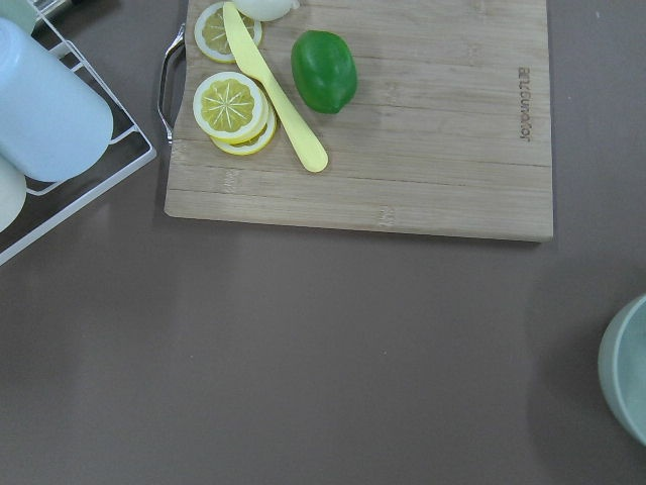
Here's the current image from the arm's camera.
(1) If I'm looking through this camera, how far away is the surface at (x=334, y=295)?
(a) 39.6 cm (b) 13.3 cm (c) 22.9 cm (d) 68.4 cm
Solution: a
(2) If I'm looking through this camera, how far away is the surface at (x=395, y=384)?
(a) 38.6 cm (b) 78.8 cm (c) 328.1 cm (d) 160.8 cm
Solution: a
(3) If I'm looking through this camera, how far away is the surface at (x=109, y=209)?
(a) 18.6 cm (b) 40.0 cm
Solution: b
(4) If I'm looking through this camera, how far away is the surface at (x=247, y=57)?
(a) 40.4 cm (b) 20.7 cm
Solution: a
